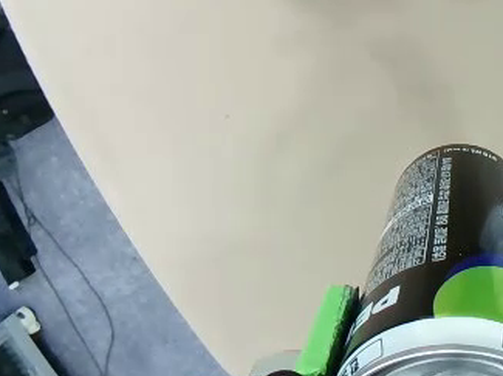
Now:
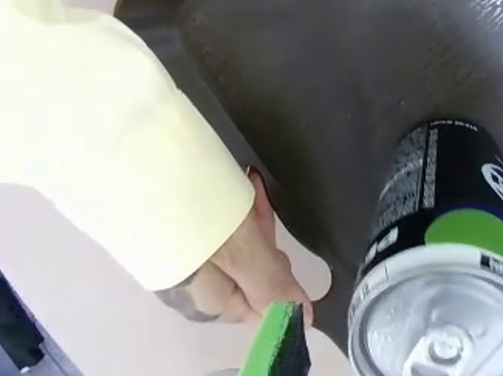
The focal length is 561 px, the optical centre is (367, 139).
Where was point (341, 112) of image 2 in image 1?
out of view
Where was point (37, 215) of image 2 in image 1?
out of view
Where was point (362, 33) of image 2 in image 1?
out of view
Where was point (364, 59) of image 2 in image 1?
out of view
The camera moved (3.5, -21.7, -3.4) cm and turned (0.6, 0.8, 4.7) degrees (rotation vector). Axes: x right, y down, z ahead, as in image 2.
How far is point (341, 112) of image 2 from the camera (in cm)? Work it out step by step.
In image 1: out of view, so can't triangulate
Depth by eye: about 27.4 cm
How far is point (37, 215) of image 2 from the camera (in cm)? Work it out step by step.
In image 1: out of view, so can't triangulate
Depth by eye: about 49.6 cm
